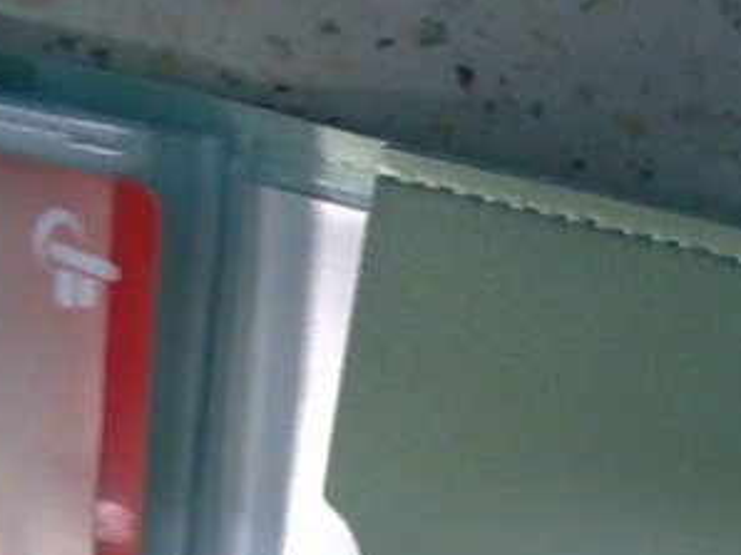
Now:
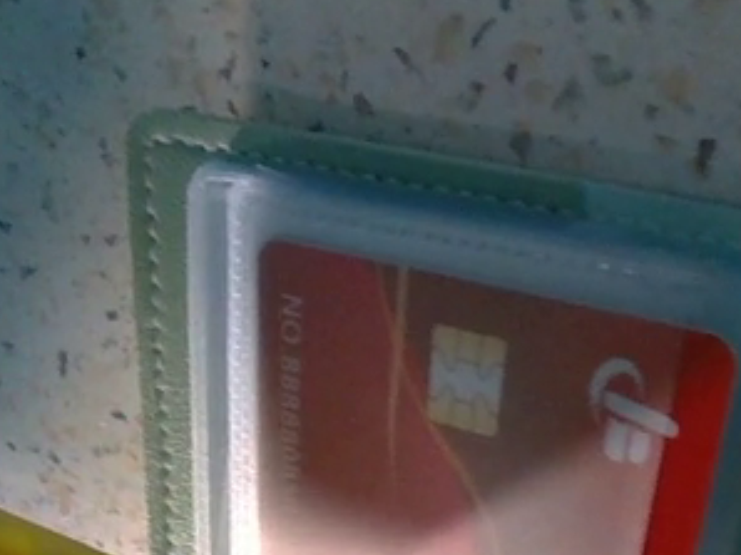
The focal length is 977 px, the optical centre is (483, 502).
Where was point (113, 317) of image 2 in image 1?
out of view
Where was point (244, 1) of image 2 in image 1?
out of view
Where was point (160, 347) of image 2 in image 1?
out of view
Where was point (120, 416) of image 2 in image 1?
out of view
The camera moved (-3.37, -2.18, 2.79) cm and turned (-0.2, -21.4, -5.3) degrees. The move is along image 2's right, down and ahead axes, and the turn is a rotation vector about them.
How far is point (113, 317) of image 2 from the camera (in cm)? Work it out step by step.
Same point in image 1: out of view, so can't triangulate
Depth by eye ≈ 14.3 cm
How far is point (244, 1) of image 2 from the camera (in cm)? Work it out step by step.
Same point in image 1: out of view, so can't triangulate
Depth by eye ≈ 11.4 cm
